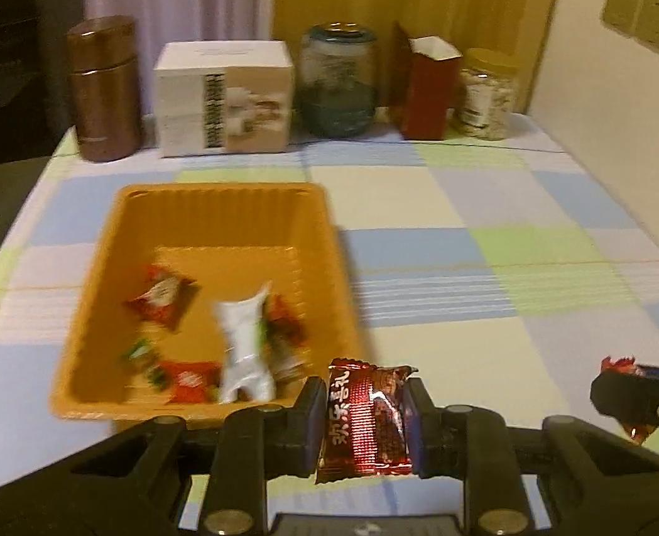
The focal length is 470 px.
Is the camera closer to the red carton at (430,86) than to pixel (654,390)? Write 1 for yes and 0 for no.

0

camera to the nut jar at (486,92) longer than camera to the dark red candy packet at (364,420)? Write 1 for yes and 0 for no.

1

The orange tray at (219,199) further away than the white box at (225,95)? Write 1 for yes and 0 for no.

0

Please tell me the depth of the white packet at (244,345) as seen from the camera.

Approximately 33.8 centimeters.

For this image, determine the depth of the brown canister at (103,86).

Somewhere near 54.5 centimeters.

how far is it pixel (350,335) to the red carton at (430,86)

Around 46.3 centimeters.

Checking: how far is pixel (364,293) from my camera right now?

Maybe 45.0 centimeters.

